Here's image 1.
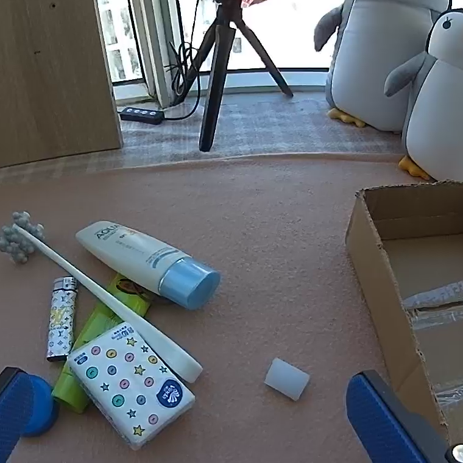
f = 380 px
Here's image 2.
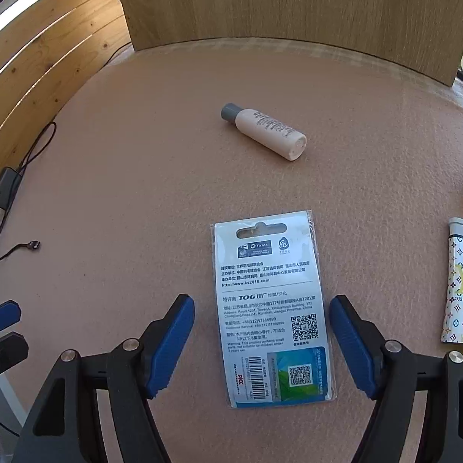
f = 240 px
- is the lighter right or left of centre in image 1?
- left
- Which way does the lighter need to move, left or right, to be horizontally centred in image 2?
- left
